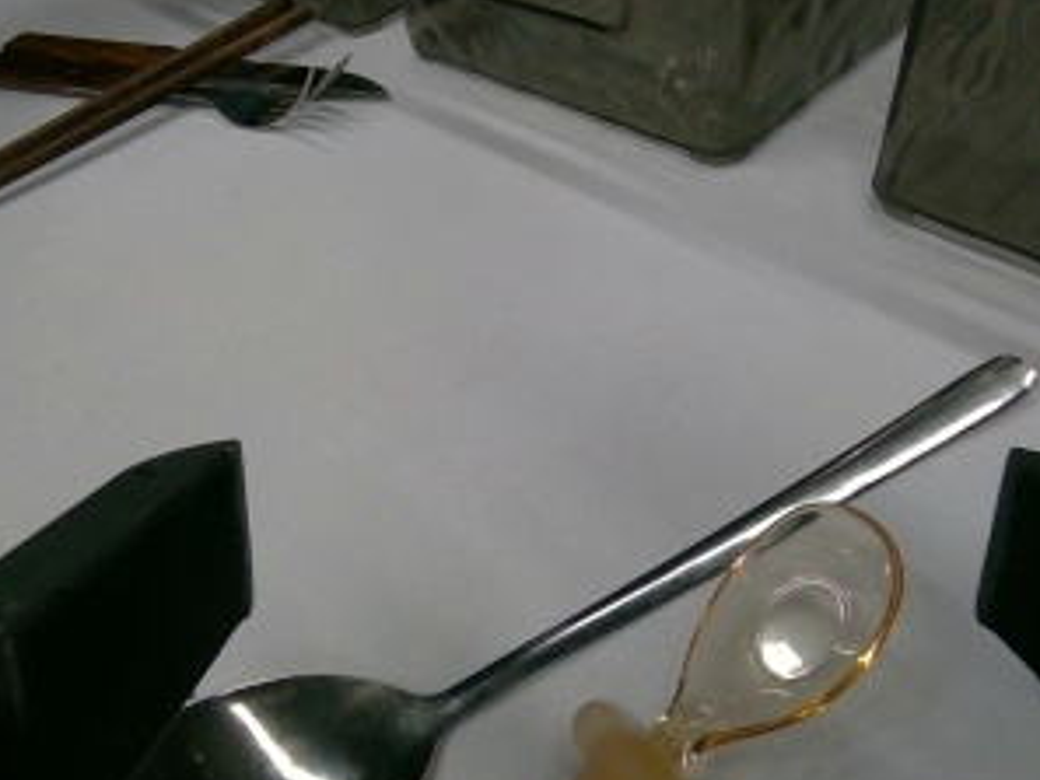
Prompt: Suppose the image were accidentally flipped horizontally. Would the steel spoon at 565,641 then show up to the left or right of the amber spoon at 775,634?
Response: Right

Prompt: From the camera's view, is it untrue that the steel spoon at 565,641 is not to the right of the amber spoon at 775,634?
Response: No

